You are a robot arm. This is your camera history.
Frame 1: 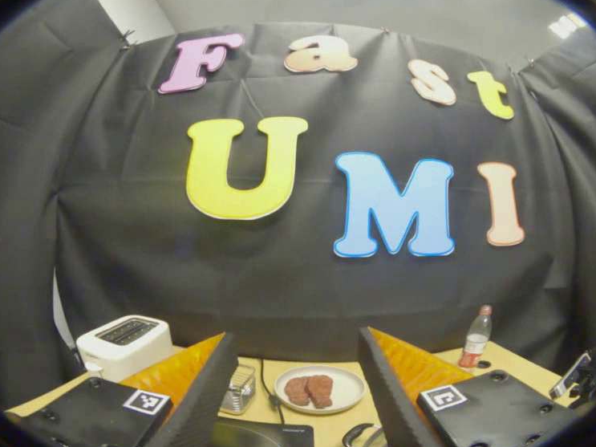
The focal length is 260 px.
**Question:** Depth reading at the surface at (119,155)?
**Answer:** 0.688 m or so.

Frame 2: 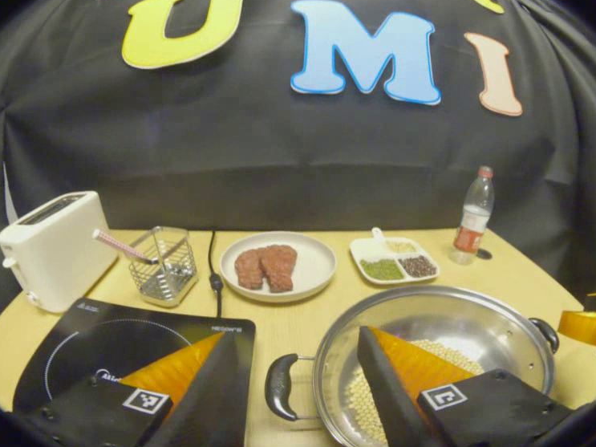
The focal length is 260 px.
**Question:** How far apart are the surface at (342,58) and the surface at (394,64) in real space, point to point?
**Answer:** Roughly 0.128 m in a straight line.

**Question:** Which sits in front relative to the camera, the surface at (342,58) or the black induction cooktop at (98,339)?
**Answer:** That's the black induction cooktop at (98,339).

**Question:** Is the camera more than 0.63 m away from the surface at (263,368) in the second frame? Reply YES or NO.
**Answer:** NO.

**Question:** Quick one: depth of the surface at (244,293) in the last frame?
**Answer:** 0.396 m from the camera.

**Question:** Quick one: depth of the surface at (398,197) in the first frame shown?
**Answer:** The camera is 0.704 m from the surface at (398,197) in the first frame shown.

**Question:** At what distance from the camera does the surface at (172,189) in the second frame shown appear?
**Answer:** It's 0.555 m away.

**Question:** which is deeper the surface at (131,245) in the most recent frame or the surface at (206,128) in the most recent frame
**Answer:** Looks like the surface at (206,128) in the most recent frame.

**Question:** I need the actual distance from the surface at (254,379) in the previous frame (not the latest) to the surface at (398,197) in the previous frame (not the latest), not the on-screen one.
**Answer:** About 0.660 m, straight-line.

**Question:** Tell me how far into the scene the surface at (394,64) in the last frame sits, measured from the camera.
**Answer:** Its depth is about 0.467 m.

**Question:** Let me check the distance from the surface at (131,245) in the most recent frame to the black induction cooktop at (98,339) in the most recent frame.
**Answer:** About 0.195 m.

